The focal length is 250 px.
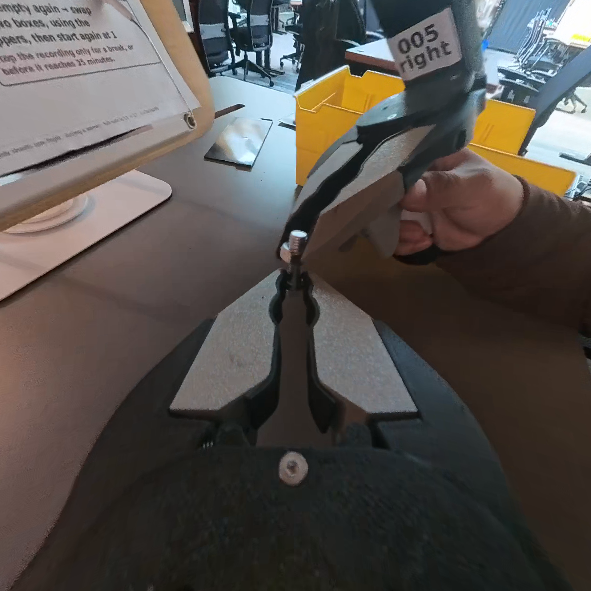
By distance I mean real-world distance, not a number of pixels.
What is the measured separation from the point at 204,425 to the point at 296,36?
17.030 ft

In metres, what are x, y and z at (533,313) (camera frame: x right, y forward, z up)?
(0.237, 0.246, -0.018)

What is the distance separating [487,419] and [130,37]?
40.7cm

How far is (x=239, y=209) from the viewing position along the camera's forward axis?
0.305m

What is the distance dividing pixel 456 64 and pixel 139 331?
28.4 cm

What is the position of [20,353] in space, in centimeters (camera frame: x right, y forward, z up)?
(-19.2, 17.3, -4.0)

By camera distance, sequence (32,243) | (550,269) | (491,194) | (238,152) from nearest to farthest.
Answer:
(491,194)
(550,269)
(32,243)
(238,152)

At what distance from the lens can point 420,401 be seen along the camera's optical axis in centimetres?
6.7

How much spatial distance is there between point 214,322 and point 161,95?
0.240m

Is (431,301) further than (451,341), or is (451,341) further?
(431,301)

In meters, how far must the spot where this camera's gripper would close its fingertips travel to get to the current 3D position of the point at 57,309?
0.194

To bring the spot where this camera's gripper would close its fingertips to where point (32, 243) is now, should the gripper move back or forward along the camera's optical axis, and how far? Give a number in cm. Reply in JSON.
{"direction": "forward", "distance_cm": 7.8}

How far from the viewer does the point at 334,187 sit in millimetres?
159

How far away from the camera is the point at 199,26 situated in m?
1.881

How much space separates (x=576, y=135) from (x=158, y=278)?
536.8 centimetres

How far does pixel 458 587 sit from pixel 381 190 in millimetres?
130

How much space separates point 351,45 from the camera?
145.1cm

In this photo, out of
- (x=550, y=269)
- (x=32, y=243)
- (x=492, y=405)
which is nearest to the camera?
(x=492, y=405)

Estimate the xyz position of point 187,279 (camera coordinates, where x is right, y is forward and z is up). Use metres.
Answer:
(-0.100, 0.230, 0.015)

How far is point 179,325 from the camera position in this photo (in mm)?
200

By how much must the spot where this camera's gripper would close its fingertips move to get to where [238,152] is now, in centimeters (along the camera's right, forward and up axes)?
(-8.9, 23.9, 21.1)

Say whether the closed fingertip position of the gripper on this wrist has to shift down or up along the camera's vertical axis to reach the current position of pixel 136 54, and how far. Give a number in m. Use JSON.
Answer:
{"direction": "up", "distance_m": 0.184}

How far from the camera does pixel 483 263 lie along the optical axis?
8.66 inches

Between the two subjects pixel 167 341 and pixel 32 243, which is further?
pixel 32 243

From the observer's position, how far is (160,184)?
1.022 ft

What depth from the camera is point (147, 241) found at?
0.254m

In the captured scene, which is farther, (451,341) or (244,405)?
(451,341)
